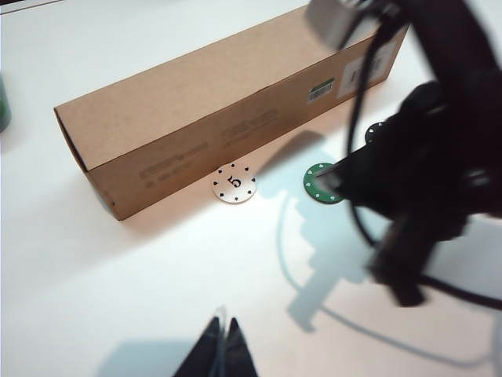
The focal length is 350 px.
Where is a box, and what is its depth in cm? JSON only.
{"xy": [145, 135], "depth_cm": 23.6}
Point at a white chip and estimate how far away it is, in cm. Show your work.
Pixel: (234, 182)
Endpoints: (215, 192), (251, 174)
Apparent span = √((251 - 215)² + (192 - 174)²) = 40 px
Real span ≈ 3.5 cm
Distance from the camera = focal length × real span / apparent span = 350 × 3.5 / 40 = 30.6 cm
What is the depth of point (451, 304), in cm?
25.4
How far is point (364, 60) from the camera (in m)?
0.296
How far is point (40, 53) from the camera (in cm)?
36.9
